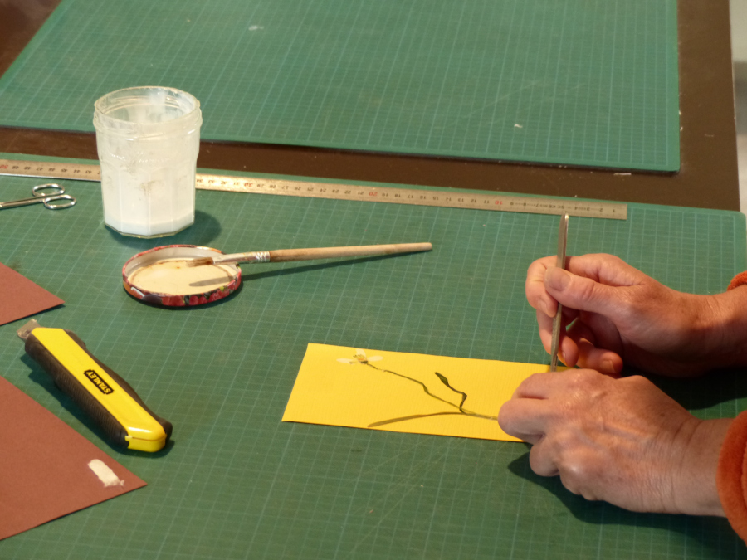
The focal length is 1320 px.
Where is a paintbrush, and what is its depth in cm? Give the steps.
Location: (311, 253)
Edge pixels: (187, 263), (432, 246)
Size in the image = sqrt((432 - 187)^2 + (263 - 246)^2) = 246 px
True size: about 17.3 cm
Distance from the camera = focal length * true size / size in the image = 1320 * 17.3 / 246 = 92.8 cm
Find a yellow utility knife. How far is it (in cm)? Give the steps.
Location: (95, 389)
Edge pixels: (24, 324), (162, 447)
Size in the image = sqrt((162 - 24)^2 + (447 - 324)^2) = 185 px
True size: about 11.0 cm
Distance from the camera = focal length * true size / size in the image = 1320 * 11.0 / 185 = 78.5 cm
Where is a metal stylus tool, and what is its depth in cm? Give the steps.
Location: (560, 309)
Edge pixels: (554, 370), (563, 214)
Size in the image = sqrt((563 - 554)^2 + (370 - 214)^2) = 156 px
True size: about 9.6 cm
Distance from the camera = focal length * true size / size in the image = 1320 * 9.6 / 156 = 81.2 cm
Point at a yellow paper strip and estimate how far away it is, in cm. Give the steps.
Location: (405, 391)
Edge pixels: (293, 388), (544, 371)
Size in the image = sqrt((544 - 293)^2 + (388 - 371)^2) = 252 px
True size: about 15.6 cm
Distance from the camera = focal length * true size / size in the image = 1320 * 15.6 / 252 = 81.7 cm
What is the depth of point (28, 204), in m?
0.989
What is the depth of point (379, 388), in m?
0.817
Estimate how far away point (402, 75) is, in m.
1.200
